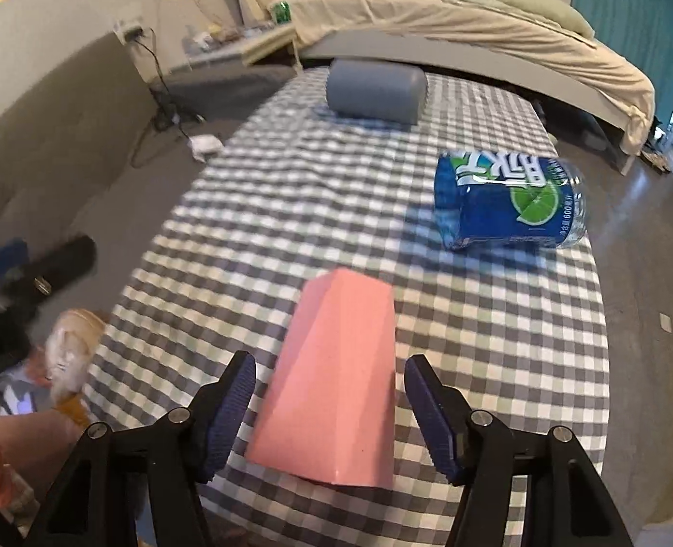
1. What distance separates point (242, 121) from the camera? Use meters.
~0.755 meters
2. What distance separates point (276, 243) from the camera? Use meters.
~0.224 meters
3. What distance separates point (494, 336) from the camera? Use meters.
~0.169 meters
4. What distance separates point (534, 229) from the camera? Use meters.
~0.163 meters
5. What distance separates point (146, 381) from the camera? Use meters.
~0.170 meters
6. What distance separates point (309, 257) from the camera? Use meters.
~0.215 meters
